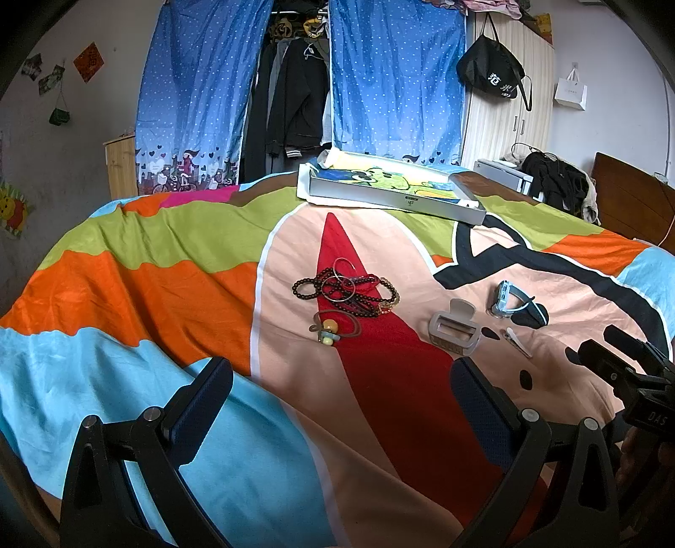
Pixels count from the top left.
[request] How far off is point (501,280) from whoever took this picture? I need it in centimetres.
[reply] 39.9 centimetres
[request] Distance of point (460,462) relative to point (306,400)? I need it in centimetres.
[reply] 13.6 centimetres
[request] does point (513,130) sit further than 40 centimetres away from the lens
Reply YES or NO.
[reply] YES
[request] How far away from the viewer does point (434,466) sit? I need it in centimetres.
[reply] 14.9 centimetres
